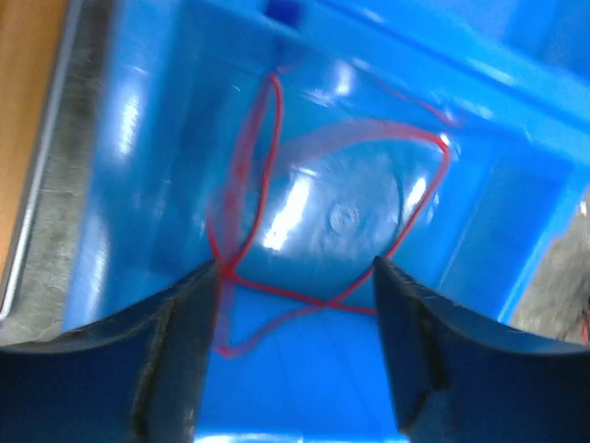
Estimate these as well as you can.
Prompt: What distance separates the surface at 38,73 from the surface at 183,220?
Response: Straight-line distance, the surface at 38,73 to the surface at 183,220: 9.7 centimetres.

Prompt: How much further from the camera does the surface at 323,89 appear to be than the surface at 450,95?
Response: The depth gap between the surface at 450,95 and the farther surface at 323,89 is 7.5 centimetres.

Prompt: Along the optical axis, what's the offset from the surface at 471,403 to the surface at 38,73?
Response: The additional distance from the camera to the surface at 38,73, beyond the surface at 471,403, is 10.2 centimetres.

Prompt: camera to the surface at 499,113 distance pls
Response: The estimated depth of the surface at 499,113 from the camera is 11.5 centimetres.

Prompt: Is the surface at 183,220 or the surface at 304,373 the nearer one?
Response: Looking at the surface at 183,220 and the surface at 304,373, the camera sits closer to the surface at 304,373.

